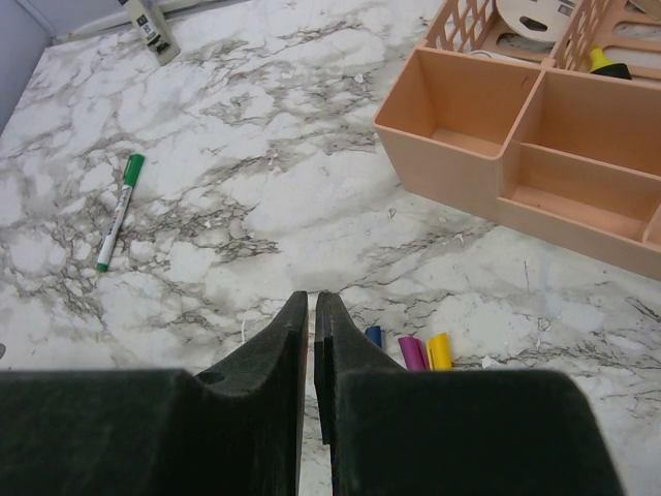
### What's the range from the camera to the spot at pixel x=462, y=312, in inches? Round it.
The spot at pixel x=462, y=312 sits about 11 in away.

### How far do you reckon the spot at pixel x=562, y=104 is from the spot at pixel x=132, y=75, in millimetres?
About 530 mm, straight-line.

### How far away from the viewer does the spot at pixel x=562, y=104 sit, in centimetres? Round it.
Its depth is about 24 cm.

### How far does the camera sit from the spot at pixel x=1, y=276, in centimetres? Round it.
It's roughly 50 cm from the lens.

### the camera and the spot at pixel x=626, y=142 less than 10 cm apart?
Nope

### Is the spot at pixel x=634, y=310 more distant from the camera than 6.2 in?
Yep

